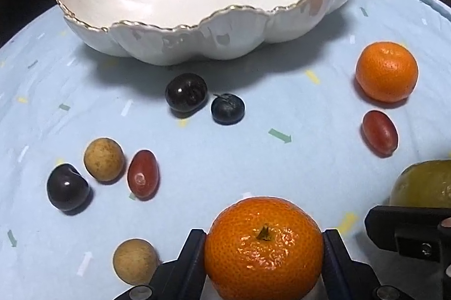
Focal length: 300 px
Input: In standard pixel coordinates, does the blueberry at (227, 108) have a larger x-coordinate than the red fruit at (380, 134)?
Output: No
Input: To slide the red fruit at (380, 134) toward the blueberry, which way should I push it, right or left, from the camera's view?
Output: Left
